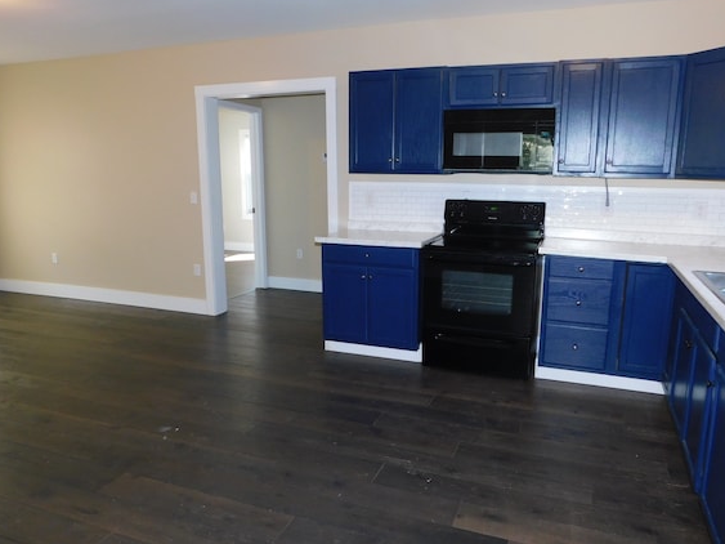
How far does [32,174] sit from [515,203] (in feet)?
17.1

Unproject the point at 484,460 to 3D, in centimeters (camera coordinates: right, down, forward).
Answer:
(61, 93, 262)

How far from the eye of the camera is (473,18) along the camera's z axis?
12.6ft

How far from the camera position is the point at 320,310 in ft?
17.9

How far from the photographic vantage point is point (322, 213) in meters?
6.07

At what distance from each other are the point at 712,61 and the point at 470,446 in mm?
2640

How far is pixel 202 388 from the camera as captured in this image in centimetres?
352

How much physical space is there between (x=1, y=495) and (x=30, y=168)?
4675 millimetres

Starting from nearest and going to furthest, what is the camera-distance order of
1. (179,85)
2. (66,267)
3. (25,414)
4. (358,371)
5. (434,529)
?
(434,529) < (25,414) < (358,371) < (179,85) < (66,267)

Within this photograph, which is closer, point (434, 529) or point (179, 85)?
point (434, 529)

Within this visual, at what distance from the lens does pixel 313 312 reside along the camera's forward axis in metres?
5.37

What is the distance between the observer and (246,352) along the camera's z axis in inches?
166

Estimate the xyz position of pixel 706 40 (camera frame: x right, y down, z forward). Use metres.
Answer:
(2.18, -1.46, 3.34)

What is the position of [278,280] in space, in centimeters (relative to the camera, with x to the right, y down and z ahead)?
(-100, 10, 649)

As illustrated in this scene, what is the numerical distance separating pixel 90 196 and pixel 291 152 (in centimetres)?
216

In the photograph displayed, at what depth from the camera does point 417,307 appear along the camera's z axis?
12.7 ft

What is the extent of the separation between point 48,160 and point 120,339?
2574 mm

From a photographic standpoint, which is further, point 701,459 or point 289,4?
point 289,4

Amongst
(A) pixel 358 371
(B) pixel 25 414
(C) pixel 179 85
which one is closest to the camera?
(B) pixel 25 414

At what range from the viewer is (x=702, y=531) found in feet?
6.78

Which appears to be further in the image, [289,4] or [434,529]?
[289,4]

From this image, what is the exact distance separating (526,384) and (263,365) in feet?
6.09

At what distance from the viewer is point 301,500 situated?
232 centimetres
